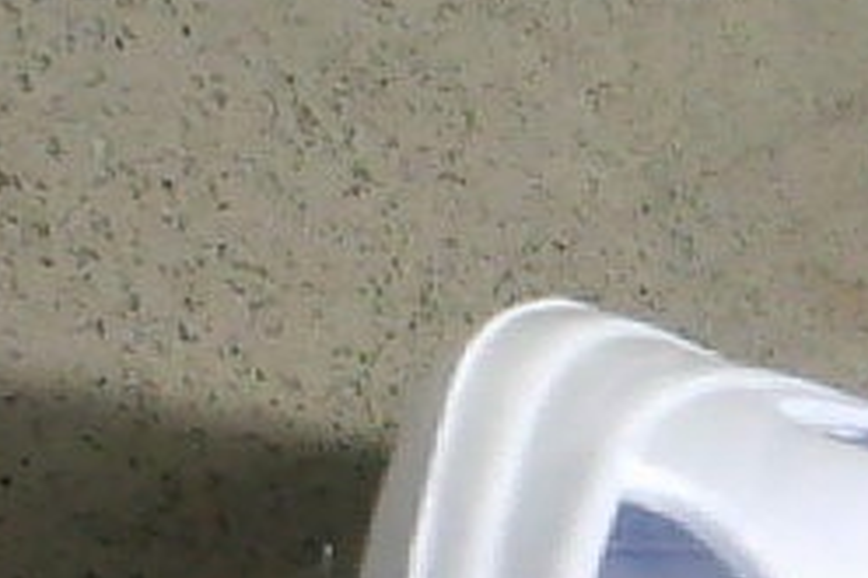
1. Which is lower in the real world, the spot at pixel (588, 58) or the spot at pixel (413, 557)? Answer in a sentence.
The spot at pixel (588, 58) is lower.
